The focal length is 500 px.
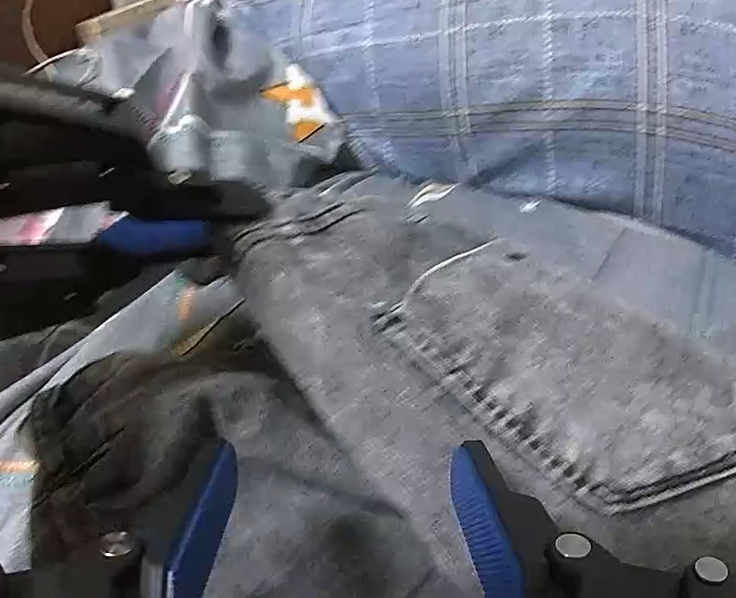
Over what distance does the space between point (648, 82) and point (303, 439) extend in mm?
316

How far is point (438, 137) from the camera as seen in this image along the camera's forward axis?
396mm

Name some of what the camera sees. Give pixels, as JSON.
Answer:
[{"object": "back pocket", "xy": [652, 436]}]

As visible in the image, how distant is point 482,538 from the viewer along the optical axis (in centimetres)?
9.0

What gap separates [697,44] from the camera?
0.251 meters

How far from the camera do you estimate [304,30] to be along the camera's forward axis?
0.428m

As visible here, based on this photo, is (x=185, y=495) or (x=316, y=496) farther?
(x=316, y=496)

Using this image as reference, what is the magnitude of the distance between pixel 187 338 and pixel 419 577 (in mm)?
158

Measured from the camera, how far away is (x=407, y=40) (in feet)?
1.242

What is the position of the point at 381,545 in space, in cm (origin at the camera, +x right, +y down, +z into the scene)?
(0.5, 7.8, 14.5)

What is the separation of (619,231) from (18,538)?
35.7 centimetres

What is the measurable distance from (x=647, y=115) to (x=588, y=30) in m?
0.072

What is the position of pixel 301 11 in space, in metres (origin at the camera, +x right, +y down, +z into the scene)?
(-0.059, -0.273, 0.414)

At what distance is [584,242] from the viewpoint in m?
0.282

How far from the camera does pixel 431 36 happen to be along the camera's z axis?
0.367 metres

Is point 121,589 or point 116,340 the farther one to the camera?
point 116,340

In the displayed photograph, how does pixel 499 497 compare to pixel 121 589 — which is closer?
pixel 121 589

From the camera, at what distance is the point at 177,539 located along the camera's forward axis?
77mm
